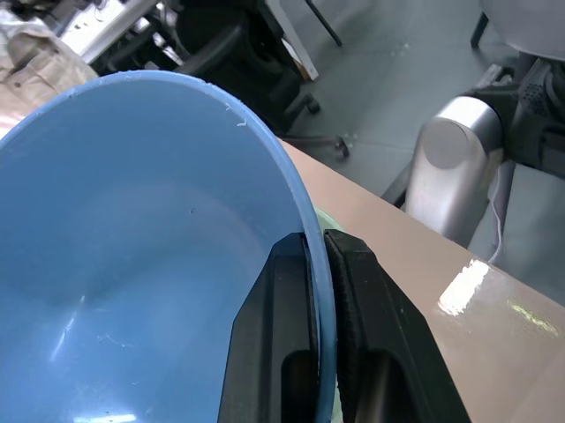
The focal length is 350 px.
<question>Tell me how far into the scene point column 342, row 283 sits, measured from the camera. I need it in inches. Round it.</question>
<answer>The camera is 3 inches from point column 342, row 283.</answer>
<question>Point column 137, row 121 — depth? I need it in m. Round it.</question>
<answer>0.11 metres from the camera.</answer>
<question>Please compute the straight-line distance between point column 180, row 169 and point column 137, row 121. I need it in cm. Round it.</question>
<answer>Somewhere around 2 centimetres.</answer>
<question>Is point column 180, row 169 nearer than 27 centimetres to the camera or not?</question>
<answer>Yep.</answer>
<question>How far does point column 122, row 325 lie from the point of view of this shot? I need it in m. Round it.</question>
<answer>The depth is 0.13 metres.</answer>
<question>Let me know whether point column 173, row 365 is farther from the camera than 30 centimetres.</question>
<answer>Nope.</answer>
